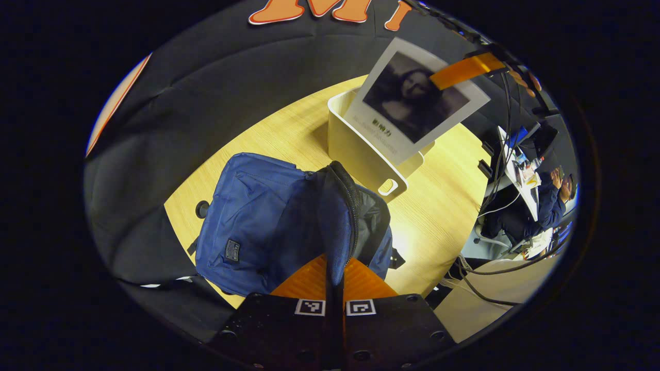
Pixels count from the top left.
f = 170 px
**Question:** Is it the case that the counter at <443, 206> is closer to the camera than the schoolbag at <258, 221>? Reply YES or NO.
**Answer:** NO

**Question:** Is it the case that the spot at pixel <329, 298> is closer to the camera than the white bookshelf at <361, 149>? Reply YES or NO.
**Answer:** YES

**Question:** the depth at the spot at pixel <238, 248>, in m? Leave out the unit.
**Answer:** 0.267

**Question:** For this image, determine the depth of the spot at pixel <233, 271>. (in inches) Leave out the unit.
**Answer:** 9.5

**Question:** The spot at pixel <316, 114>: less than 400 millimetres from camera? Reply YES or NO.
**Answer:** NO

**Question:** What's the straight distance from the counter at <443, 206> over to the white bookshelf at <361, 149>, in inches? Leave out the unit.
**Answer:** 13.3

